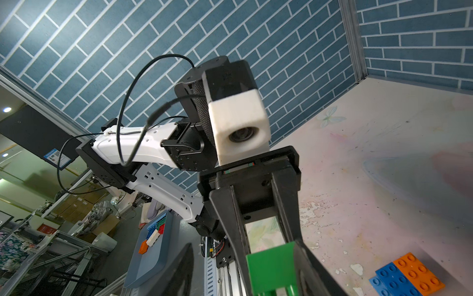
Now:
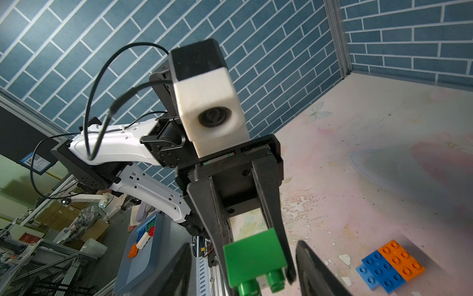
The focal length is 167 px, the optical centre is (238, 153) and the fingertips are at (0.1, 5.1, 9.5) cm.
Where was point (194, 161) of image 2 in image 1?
[215, 169]
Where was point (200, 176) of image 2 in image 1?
[222, 184]
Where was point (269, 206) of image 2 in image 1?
[288, 218]
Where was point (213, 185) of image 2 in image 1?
[235, 194]
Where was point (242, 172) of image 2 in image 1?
[261, 182]
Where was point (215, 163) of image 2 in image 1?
[236, 172]
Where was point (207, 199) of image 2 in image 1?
[229, 207]
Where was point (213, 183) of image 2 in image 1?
[234, 192]
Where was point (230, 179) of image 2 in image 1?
[249, 187]
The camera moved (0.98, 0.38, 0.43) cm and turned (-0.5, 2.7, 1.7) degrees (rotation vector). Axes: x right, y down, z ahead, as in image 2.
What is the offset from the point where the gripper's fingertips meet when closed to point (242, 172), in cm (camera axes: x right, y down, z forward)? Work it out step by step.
Match in image 1: (261, 182)
Lens distortion: small
With the camera's turn undone = (261, 182) rotated by (0.5, -2.7, -1.7) degrees = (254, 180)
Shift in x = 254 - 242 = 12 px
Pixels from centre = 254 - 238 = 16 px
Depth = (focal length · move right - pixels from centre · move ahead) / shift = (167 · 0.98 - 16 · 0.43) / 12 = (163.66 - 6.88) / 12 = 156.78 / 12 = 13.1 cm
Right of the camera = (x - centre x) · depth / focal length = (242 - 238) · 13.1 / 167 = 0.3 cm
Down from the camera = (y - centre y) · depth / focal length = (172 - 153) · 13.1 / 167 = 1.5 cm
From the fingertips = (right, down, depth) - fingertips = (0.3, 1.5, 13.1) - (0.1, 5.1, 9.5) = (0.2, -3.6, 3.6) cm
Is that point where the fingertips would close? no
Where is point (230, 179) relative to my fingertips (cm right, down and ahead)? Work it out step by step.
Match in image 1: (249, 187)
Lens distortion: small
With the camera's turn undone = (249, 187) rotated by (0.5, -2.7, -1.7) degrees = (242, 185)
Shift in x = 242 - 230 = 12 px
Pixels from centre = 242 - 238 = 4 px
Depth = (focal length · move right - pixels from centre · move ahead) / shift = (167 · 0.98 - 4 · 0.43) / 12 = (163.66 - 1.72) / 12 = 161.94 / 12 = 13.5 cm
Right of the camera = (x - centre x) · depth / focal length = (230 - 238) · 13.5 / 167 = -0.6 cm
Down from the camera = (y - centre y) · depth / focal length = (179 - 153) · 13.5 / 167 = 2.1 cm
From the fingertips = (right, down, depth) - fingertips = (-0.6, 2.1, 13.5) - (0.1, 5.1, 9.5) = (-0.7, -3.0, 4.0) cm
Is that point where the fingertips would close? no
